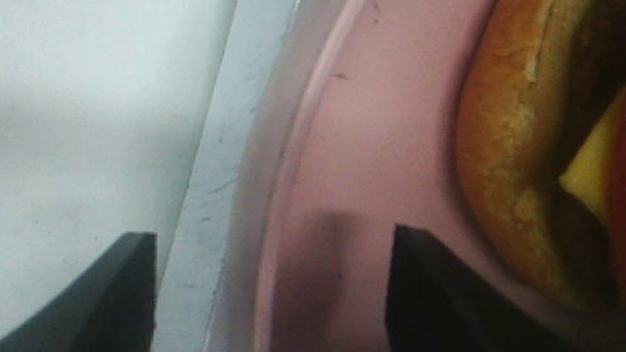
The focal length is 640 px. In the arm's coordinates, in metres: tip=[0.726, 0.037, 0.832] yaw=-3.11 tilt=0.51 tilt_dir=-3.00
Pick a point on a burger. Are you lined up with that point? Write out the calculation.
Burger: at (562, 108)
Where the gripper would land: (132, 141)
Gap right in the picture ~ 0.084 m
Gap up in the picture ~ 0.019 m
Picture right, in the arm's axes = (cos(yaw), sin(yaw)) = (cos(-3.11), sin(-3.11)) = (-1.000, -0.032)
Picture up, in the arm's axes = (-sin(yaw), cos(yaw)) = (0.032, -1.000)
Move = gap right * picture right + gap up * picture up = 0.084 * (-1.000, -0.032) + 0.019 * (0.032, -1.000) = (-0.083, -0.022) m
New position = tip + move = (0.726, 0.037) + (-0.083, -0.022) = (0.643, 0.015) m
Distance to move = sqrt((-0.083)**2 + (-0.022)**2) = 0.086 m
Lined up (within 0.02 m)? 0.086 >= 0.02, so no
